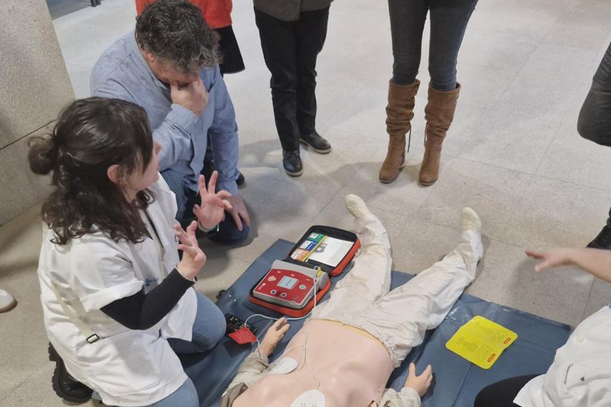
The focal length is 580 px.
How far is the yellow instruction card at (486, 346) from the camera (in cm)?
214.1
